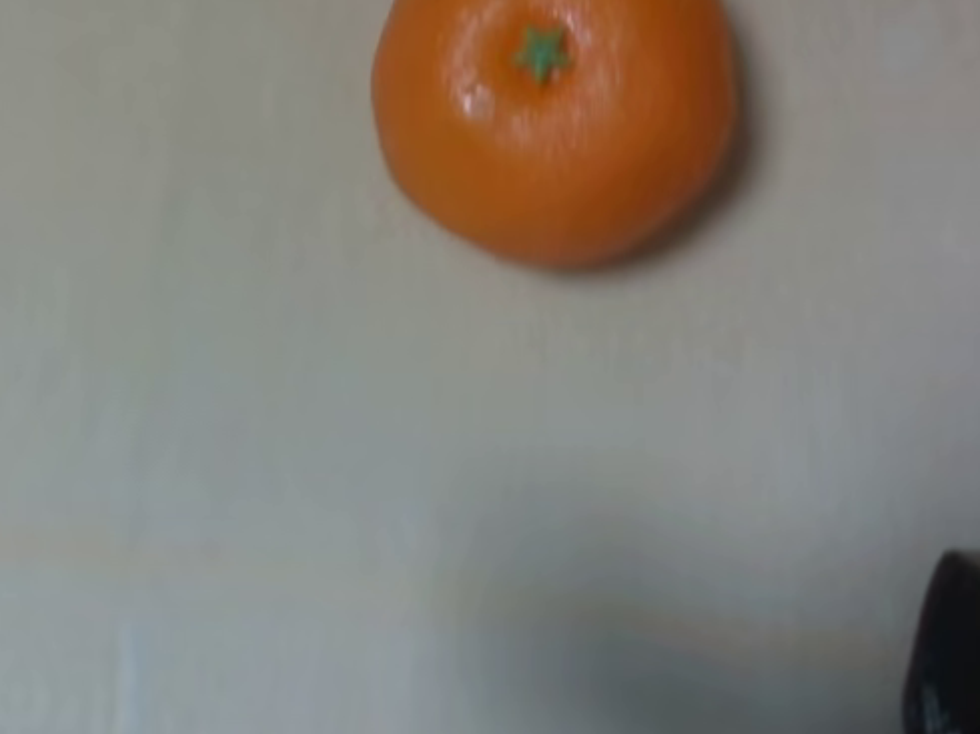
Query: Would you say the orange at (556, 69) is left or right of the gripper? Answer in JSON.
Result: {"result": "right"}
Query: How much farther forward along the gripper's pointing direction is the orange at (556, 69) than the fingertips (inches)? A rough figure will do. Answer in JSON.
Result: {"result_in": 5}
